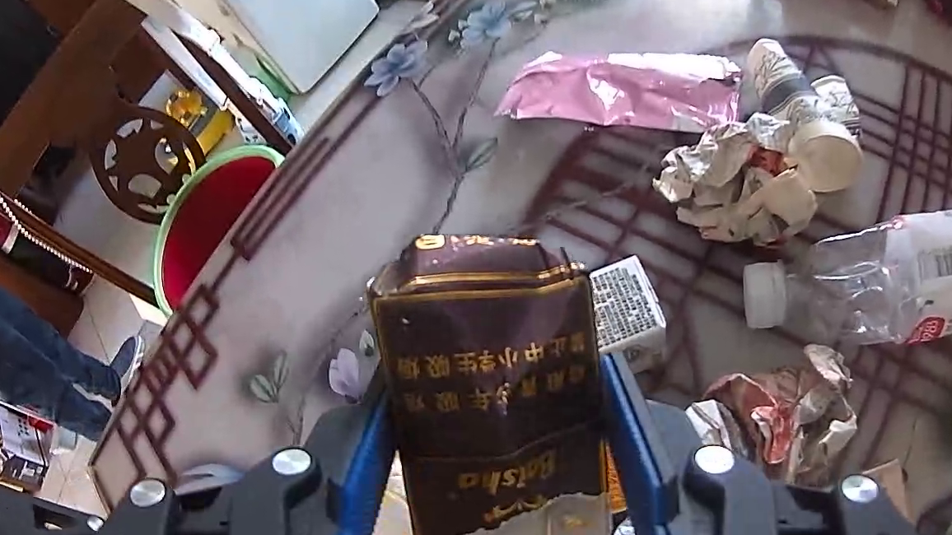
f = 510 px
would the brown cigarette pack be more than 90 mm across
Nope.
